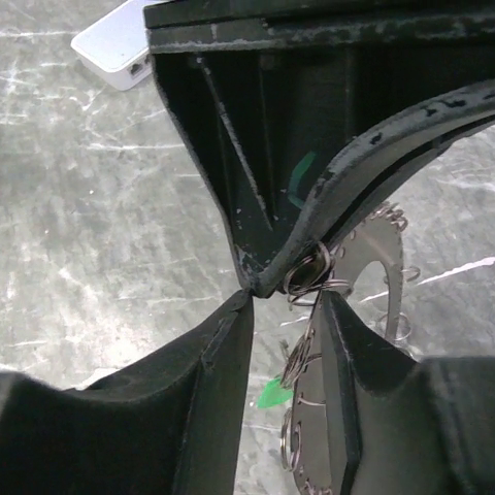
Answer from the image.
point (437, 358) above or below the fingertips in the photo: Below.
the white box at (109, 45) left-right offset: 0.172m to the left.
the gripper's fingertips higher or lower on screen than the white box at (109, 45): Lower.
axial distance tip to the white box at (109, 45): 0.313m.
